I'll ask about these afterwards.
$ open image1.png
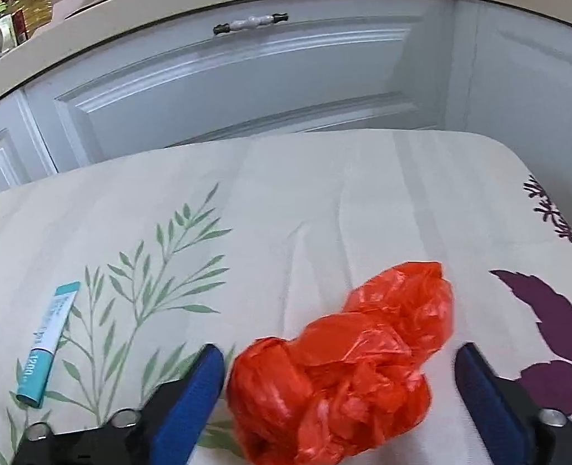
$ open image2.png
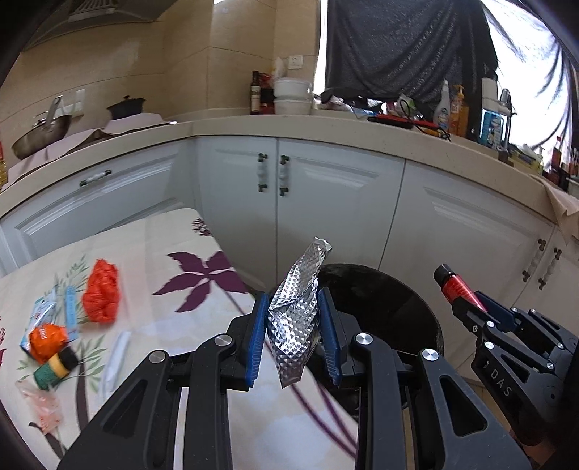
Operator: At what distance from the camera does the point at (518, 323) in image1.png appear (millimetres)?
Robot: 130 millimeters
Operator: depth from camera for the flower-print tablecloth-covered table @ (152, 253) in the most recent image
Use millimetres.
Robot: 281 millimeters
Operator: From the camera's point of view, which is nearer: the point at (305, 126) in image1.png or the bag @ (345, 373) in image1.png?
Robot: the bag @ (345, 373) in image1.png
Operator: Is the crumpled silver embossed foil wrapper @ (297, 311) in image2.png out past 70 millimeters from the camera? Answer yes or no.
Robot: yes
